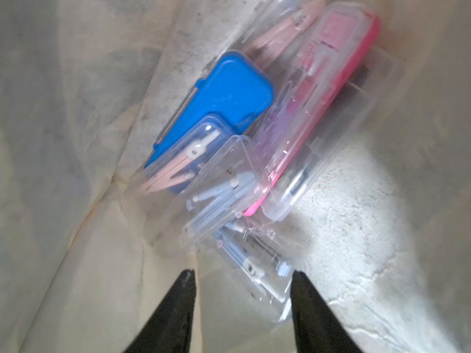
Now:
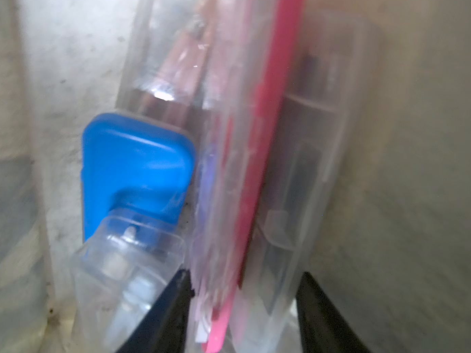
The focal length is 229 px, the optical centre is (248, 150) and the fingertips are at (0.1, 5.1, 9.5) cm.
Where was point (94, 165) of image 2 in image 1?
[215, 81]
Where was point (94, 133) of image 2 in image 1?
[225, 62]
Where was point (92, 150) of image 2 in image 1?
[219, 72]
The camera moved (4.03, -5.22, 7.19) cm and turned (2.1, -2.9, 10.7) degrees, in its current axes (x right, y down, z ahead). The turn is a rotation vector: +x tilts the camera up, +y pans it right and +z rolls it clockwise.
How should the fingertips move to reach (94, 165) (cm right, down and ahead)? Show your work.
In image 1: (215, 81)
Lens distortion: small
With the camera's turn undone = (215, 81) rotated by (-2.1, 2.9, -10.7) degrees = (216, 97)
Parallax in x = 216 - 94 = 122 px
Pixels from centre = 216 - 248 = -32 px
Depth = (focal length × move right - pixels from centre × move ahead) / parallax = (229 × 4.03 - (-32) × 7.19) / 122 = (922.87 - (-230.08)) / 122 = 1152.95 / 122 = 9.5 cm
Right of the camera = (x - centre x) × depth / focal length = (94 - 248) × 9.5 / 229 = -6.4 cm
Down from the camera = (y - centre y) × depth / focal length = (165 - 150) × 9.5 / 229 = 0.6 cm
From the fingertips = (right, down, depth) - fingertips = (-6.4, 0.6, 9.5) - (0.1, 5.1, 9.5) = (-6.5, -4.5, 0.0) cm
Between the fingers? no
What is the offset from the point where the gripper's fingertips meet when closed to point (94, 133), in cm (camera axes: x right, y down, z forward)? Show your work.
In image 1: (225, 62)
Lens distortion: small
With the camera's turn undone = (225, 62) rotated by (-2.1, 2.9, -10.7) degrees = (222, 77)
Parallax in x = 222 - 94 = 128 px
Pixels from centre = 222 - 248 = -26 px
Depth = (focal length × move right - pixels from centre × move ahead) / parallax = (229 × 4.03 - (-26) × 7.19) / 128 = (922.87 - (-186.94)) / 128 = 1109.81 / 128 = 8.7 cm
Right of the camera = (x - centre x) × depth / focal length = (94 - 248) × 8.7 / 229 = -5.9 cm
Down from the camera = (y - centre y) × depth / focal length = (133 - 150) × 8.7 / 229 = -0.6 cm
From the fingertips = (right, down, depth) - fingertips = (-5.9, -0.6, 8.7) - (0.1, 5.1, 9.5) = (-6.0, -5.7, -0.8) cm
Between the fingers? no
